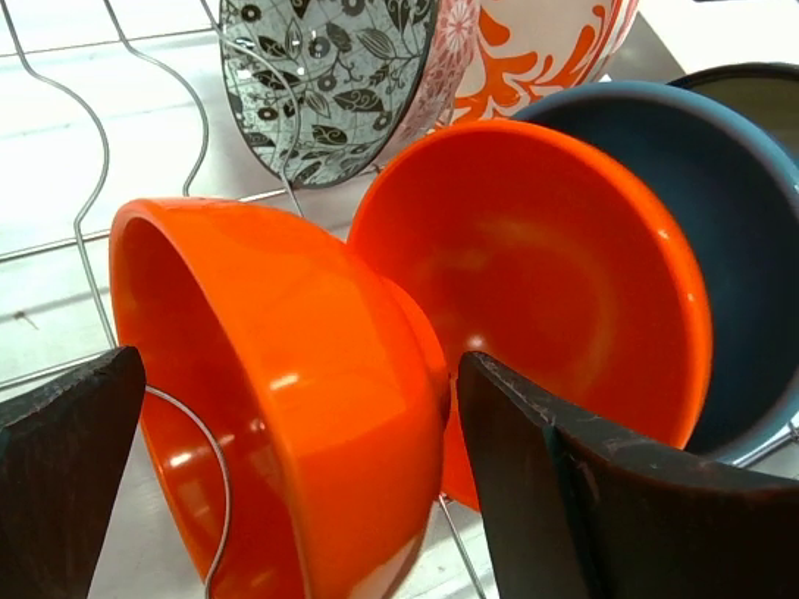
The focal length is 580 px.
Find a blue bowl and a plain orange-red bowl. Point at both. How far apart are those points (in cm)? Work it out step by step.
Blue bowl: at (718, 172), depth ≈ 14.3 cm
Plain orange-red bowl: at (539, 257), depth ≈ 15.8 cm
Gap across the image ≈ 4.5 cm
Depth gap = 15.8 − 14.3 = 1.5 cm
Total distance = √(gap across the image² + depth gap²) = √(4.5² + 1.5²) = 4.7 cm
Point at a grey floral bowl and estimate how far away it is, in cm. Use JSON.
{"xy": [337, 13], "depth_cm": 23.7}
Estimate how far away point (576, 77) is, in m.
0.230
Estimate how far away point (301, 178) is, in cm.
21.1
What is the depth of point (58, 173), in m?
0.247
